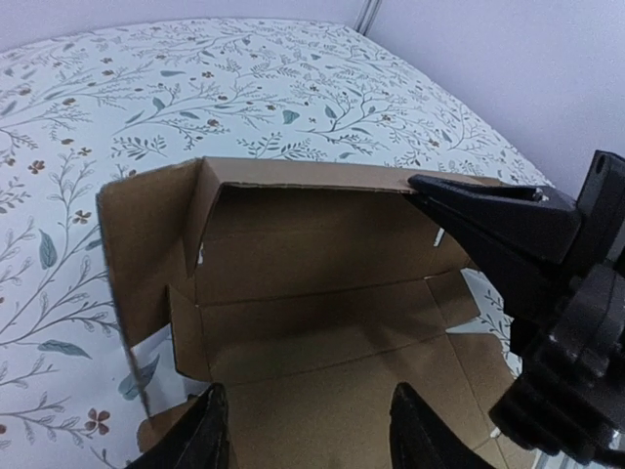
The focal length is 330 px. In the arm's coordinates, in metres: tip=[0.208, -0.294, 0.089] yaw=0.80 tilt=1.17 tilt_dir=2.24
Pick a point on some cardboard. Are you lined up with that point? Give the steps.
Cardboard: at (303, 283)
Where the gripper would land if lowered vertically: (260, 430)
Gap right in the picture ≈ 0.019 m
Gap up in the picture ≈ 0.091 m
Picture right, in the arm's axes = (cos(yaw), sin(yaw)) = (cos(0.80), sin(0.80)) = (0.697, 0.717)
Picture up, in the arm's axes = (-sin(yaw), cos(yaw)) = (-0.717, 0.697)
Move = gap right × picture right + gap up × picture up = 0.019 × (0.697, 0.717) + 0.091 × (-0.717, 0.697) = (-0.052, 0.077) m
New position = tip + move = (0.208, -0.294) + (-0.052, 0.077) = (0.156, -0.217) m
Distance to move = √((-0.052)² + 0.077²) = 0.093 m
Lined up (within 0.02 m)? 0.093 ≥ 0.02, so no
